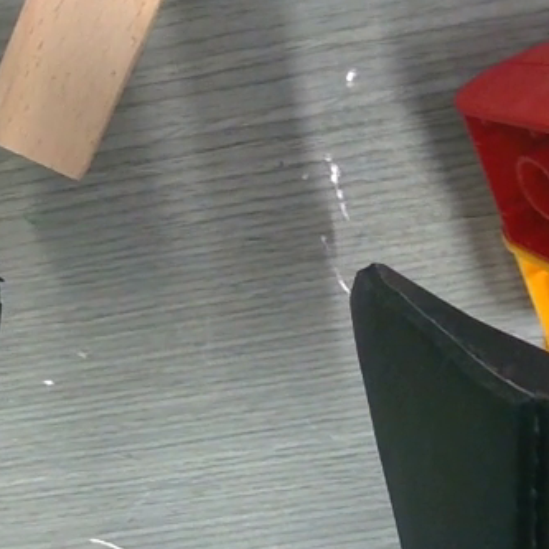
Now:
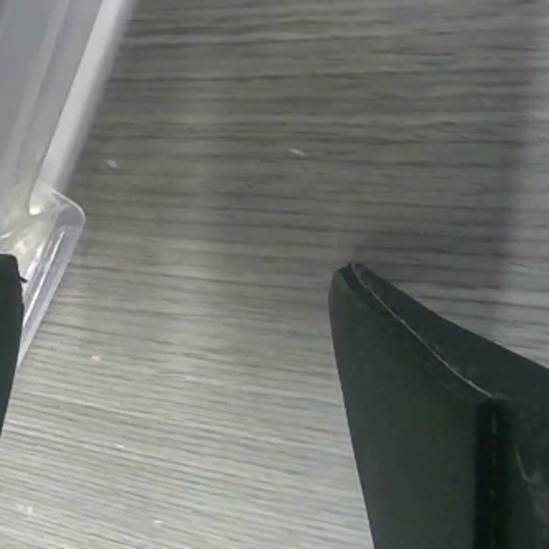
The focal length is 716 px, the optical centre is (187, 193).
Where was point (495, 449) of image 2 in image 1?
on the gripper
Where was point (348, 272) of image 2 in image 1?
on the gripper
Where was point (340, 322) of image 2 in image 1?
on the gripper
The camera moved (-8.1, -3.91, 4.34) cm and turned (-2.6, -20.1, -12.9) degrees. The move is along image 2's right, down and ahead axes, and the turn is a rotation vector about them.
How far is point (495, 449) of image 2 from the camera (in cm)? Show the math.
Match in image 1: it moves with the camera, so can't triangulate
Depth ≈ 7.2 cm
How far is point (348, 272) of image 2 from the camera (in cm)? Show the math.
Match in image 1: it moves with the camera, so can't triangulate
Depth ≈ 13.5 cm
